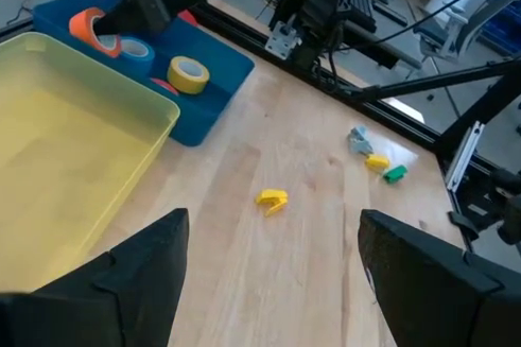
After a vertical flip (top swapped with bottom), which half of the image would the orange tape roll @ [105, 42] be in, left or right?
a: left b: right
a: left
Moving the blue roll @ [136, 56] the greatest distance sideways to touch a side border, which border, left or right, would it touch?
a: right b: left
a: right
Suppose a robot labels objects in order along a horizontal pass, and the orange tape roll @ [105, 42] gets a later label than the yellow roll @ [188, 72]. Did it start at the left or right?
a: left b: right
b: right
